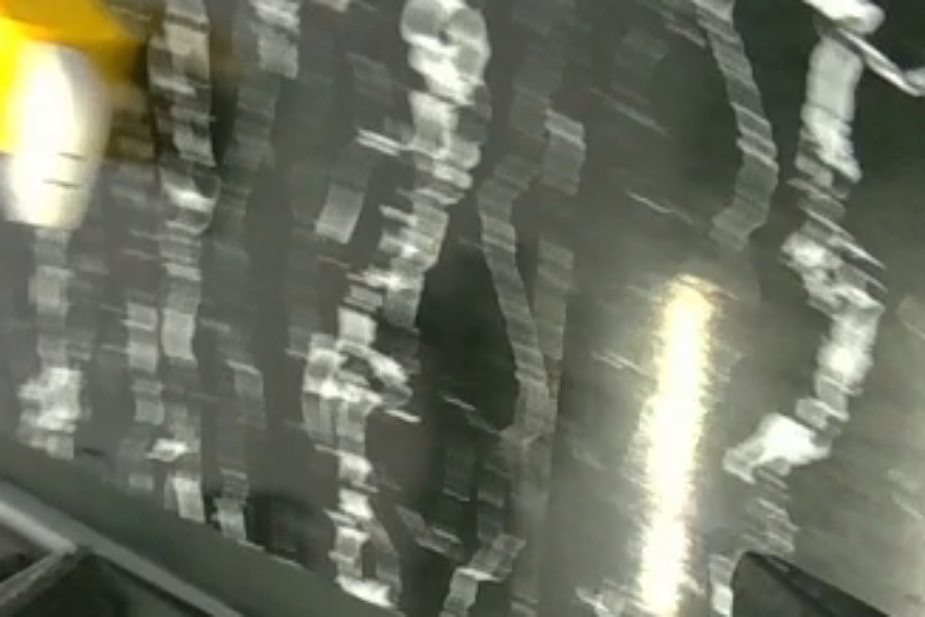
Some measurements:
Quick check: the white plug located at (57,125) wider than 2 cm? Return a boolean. true
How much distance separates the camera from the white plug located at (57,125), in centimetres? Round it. 42 cm
